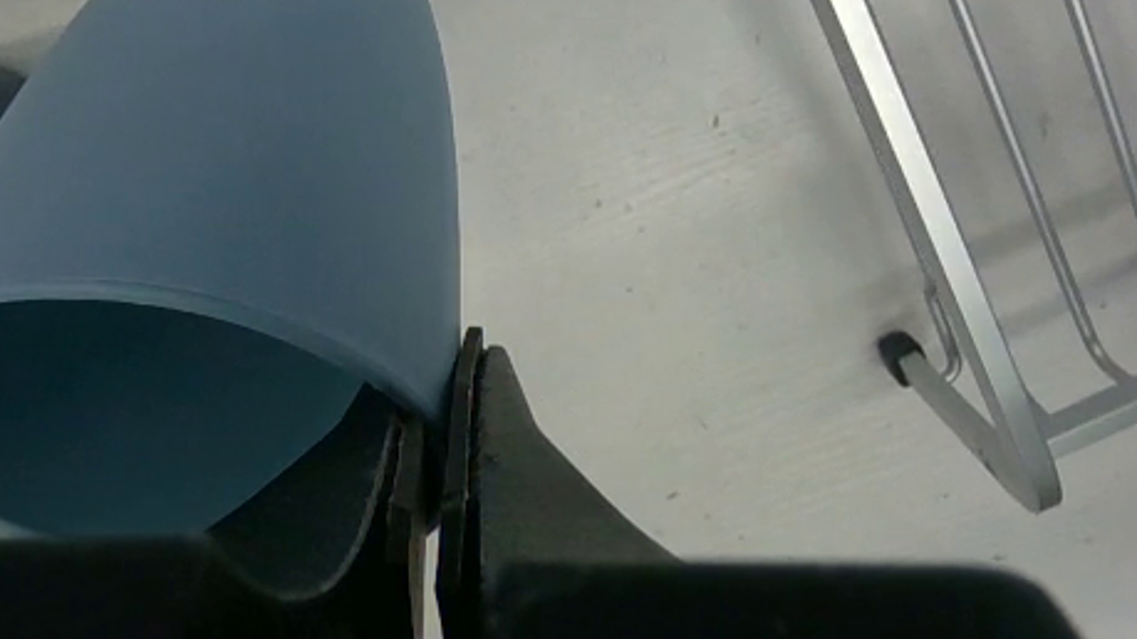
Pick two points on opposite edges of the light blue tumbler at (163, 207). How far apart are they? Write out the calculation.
True size ≈ 6.9 cm
Opposite edges: (10, 105), (446, 396)
Size in pixels = √((446 − 10)² + (396 − 105)²) = 524 px
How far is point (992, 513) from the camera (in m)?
0.346
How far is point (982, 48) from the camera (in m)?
0.274
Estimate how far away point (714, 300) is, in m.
0.318
